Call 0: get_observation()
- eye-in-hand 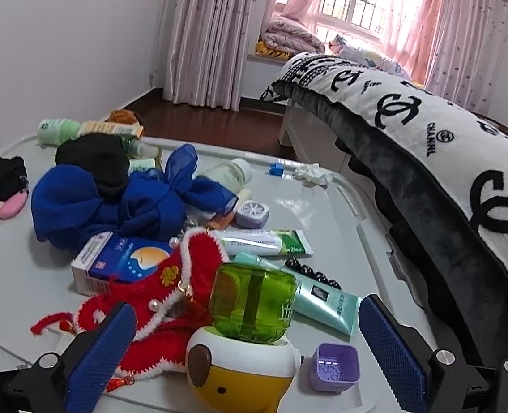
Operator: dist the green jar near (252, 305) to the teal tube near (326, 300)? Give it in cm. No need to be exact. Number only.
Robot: 10
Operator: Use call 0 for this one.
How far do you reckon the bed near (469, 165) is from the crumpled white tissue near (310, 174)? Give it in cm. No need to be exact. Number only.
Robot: 23
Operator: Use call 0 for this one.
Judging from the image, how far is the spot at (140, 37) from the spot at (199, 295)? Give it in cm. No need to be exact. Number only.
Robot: 174
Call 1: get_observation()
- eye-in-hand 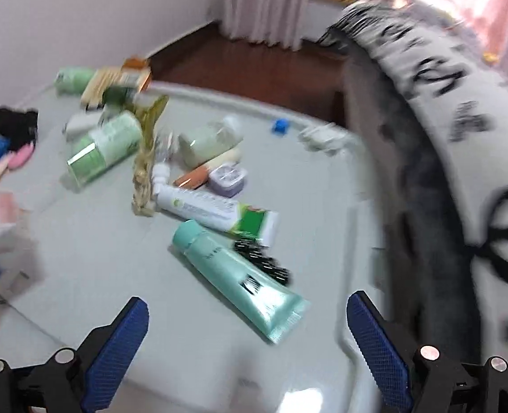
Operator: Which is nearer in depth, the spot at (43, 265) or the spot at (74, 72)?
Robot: spot at (43, 265)
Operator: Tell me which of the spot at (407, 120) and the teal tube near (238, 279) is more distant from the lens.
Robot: spot at (407, 120)
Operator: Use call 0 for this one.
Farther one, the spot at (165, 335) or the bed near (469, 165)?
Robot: bed near (469, 165)
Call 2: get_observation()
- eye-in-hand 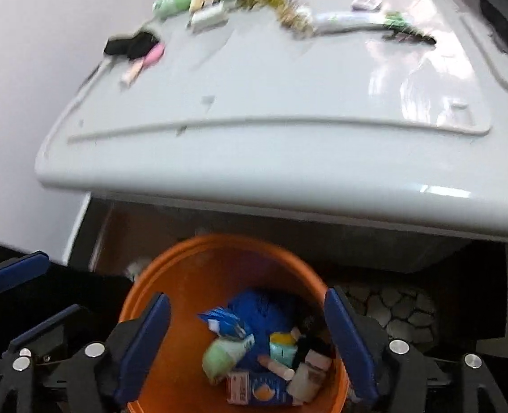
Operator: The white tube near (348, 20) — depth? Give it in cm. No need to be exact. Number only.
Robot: 24
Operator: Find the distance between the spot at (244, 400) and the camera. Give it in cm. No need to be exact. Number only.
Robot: 33
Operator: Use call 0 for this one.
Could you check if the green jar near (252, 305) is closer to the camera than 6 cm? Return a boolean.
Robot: false
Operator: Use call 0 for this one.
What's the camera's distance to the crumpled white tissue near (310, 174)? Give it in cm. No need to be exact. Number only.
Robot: 40
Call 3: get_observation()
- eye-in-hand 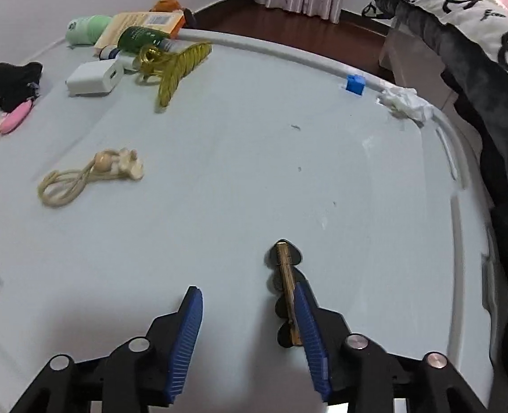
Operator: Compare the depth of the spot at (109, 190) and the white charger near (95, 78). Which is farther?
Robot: white charger near (95, 78)
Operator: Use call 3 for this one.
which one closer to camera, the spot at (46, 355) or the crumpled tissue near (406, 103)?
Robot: spot at (46, 355)
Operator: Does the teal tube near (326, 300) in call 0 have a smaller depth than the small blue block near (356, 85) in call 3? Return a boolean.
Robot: true
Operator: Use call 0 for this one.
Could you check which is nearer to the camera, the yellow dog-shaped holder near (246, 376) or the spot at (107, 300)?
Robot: yellow dog-shaped holder near (246, 376)
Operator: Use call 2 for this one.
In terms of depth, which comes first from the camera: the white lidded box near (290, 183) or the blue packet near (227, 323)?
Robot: white lidded box
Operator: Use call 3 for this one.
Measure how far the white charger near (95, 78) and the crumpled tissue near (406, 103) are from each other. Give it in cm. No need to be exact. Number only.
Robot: 31
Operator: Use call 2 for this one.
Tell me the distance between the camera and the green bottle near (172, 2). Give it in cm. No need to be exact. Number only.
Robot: 40
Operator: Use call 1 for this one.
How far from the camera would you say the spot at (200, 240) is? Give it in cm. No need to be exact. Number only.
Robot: 22
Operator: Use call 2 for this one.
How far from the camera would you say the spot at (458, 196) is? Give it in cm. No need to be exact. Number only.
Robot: 13
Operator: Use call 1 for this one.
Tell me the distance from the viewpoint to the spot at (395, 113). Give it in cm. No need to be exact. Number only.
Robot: 33
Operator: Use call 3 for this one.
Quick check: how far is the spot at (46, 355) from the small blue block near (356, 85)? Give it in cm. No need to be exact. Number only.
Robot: 33
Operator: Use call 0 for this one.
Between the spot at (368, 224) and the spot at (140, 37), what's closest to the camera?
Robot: spot at (368, 224)
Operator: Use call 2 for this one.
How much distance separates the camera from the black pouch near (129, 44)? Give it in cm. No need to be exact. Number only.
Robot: 36
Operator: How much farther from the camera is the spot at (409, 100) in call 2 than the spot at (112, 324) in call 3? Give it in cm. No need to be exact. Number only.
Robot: 6
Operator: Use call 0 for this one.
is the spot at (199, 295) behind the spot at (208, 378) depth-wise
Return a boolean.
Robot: true
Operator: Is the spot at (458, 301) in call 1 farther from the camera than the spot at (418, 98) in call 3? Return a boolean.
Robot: false
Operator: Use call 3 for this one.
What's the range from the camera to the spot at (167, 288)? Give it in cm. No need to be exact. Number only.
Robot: 13
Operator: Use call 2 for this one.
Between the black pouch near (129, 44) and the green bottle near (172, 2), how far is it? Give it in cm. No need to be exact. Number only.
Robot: 14
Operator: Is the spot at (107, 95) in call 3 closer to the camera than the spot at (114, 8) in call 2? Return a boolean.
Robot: true
